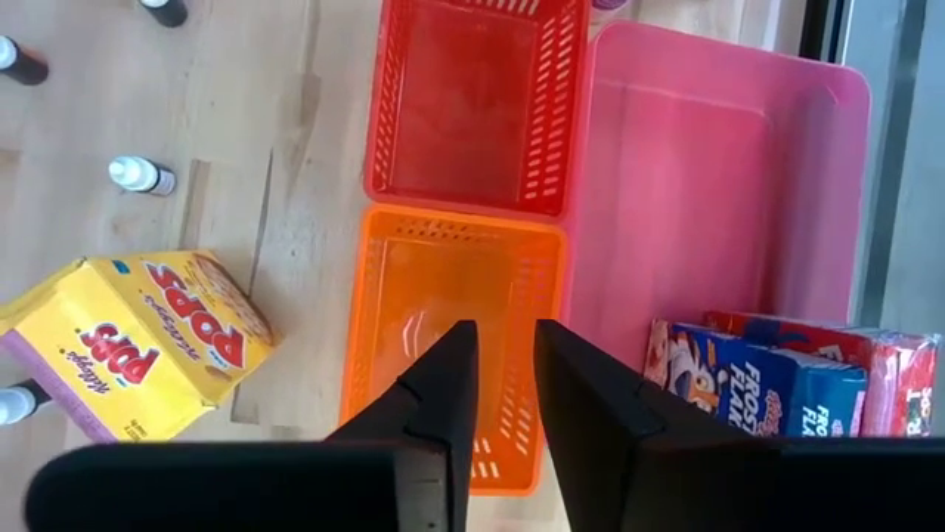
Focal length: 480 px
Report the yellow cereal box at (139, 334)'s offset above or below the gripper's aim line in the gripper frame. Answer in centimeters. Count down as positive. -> 2.8
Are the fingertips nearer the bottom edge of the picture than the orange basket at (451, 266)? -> yes
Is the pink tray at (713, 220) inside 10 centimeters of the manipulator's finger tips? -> no
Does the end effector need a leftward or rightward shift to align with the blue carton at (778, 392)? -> right
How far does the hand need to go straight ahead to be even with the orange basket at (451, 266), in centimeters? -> 19.8
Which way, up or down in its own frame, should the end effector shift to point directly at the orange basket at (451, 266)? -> down
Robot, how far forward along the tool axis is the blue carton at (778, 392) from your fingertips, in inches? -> 3.9
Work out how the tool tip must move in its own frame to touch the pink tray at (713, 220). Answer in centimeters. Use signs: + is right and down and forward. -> (16.6, 3.7, 24.3)
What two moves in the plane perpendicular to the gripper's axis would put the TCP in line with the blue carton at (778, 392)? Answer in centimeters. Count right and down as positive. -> (13.8, 8.3)
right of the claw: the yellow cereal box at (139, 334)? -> no
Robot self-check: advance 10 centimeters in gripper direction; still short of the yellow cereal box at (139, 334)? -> no
